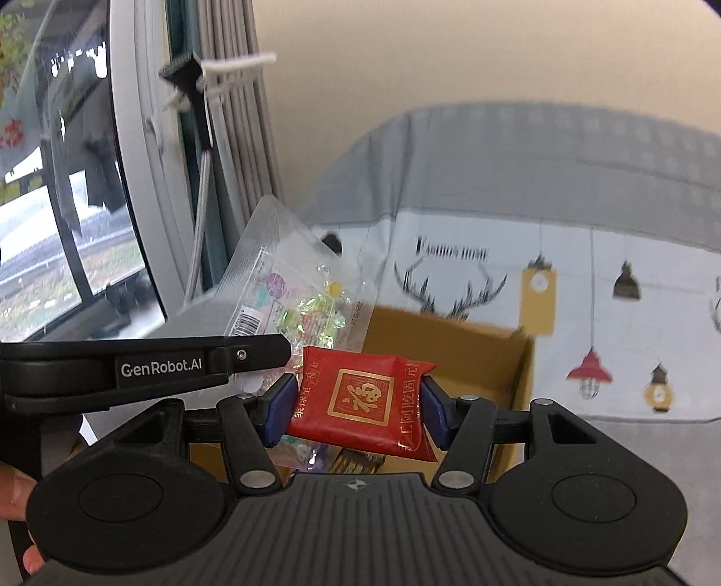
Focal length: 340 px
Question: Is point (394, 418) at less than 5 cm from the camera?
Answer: No.

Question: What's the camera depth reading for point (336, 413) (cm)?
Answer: 12.6 cm.

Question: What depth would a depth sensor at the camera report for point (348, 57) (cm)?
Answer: 76.1 cm.

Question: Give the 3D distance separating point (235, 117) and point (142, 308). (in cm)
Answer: 176.6 cm.

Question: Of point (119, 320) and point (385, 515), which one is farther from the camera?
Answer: Point (119, 320).

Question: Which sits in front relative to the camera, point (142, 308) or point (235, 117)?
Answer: Point (235, 117).

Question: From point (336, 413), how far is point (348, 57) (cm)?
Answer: 97.2 cm.

